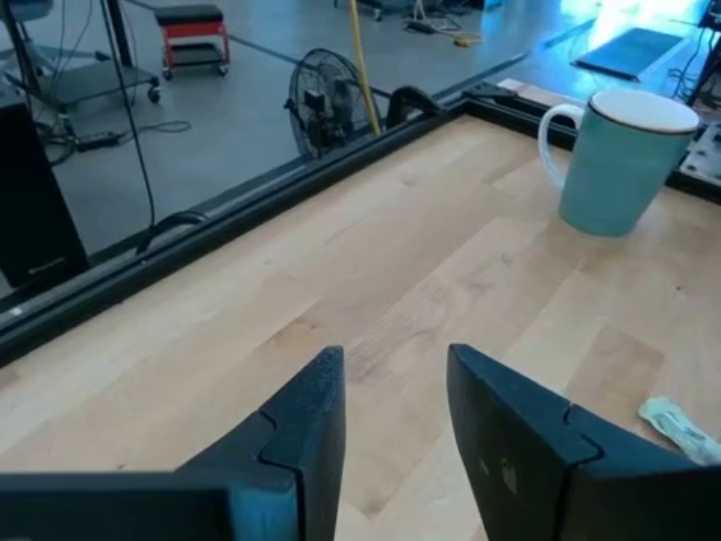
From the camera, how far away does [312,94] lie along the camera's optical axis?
1.783 metres

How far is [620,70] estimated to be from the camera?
3614 mm

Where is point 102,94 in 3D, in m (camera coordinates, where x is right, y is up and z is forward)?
(-1.407, 0.956, 2.624)

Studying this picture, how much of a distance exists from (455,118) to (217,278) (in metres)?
0.439

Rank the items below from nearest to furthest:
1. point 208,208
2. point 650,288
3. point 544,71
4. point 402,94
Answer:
point 650,288, point 402,94, point 208,208, point 544,71

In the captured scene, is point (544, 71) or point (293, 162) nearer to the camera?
point (293, 162)

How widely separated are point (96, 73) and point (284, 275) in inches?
117.30

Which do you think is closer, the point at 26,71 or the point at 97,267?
the point at 97,267

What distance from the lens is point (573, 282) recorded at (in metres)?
0.443

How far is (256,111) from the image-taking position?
109.31 inches

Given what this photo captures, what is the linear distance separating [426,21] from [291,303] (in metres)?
4.582

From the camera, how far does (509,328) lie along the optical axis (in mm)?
394

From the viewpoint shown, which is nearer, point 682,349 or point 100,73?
point 682,349

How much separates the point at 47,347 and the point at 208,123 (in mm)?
2497

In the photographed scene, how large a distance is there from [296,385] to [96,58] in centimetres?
353.7

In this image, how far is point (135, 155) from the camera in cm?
231.4

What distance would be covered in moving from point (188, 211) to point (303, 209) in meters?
1.610

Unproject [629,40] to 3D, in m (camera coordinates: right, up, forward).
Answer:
(2.275, 1.951, 4.202)

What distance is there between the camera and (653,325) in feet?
1.341

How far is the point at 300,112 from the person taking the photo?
1945 mm

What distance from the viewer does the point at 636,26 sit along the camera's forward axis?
455.7 centimetres

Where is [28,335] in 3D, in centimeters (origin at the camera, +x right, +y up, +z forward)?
(-23.4, -4.6, 33.5)

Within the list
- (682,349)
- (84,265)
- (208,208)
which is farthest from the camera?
(208,208)
